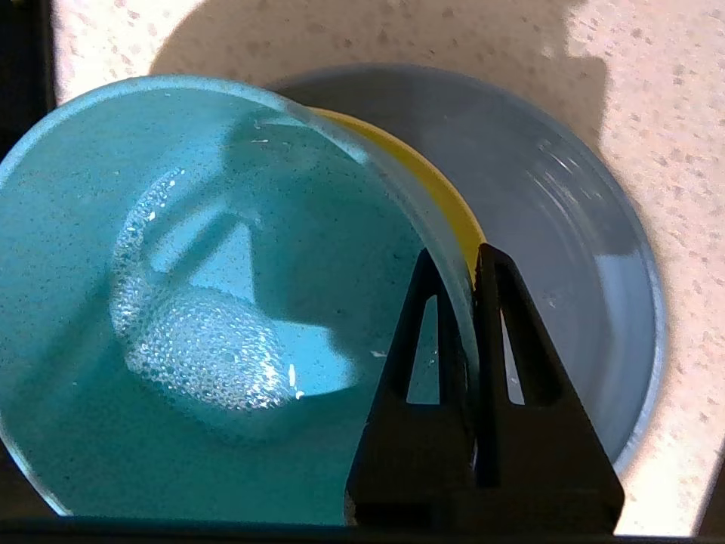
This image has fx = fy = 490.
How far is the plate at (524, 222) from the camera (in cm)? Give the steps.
Real size ≈ 15.9 cm
Edges: (382, 65), (662, 375)
Size in pixels = sqrt((662 - 382)^2 + (375 - 65)^2) = 418 px
Depth = focal length * real size / size in pixels = 490 * 15.9 / 418 = 18.6 cm
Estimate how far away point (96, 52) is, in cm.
16.3
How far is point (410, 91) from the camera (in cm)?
17.0
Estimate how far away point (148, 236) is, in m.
0.165
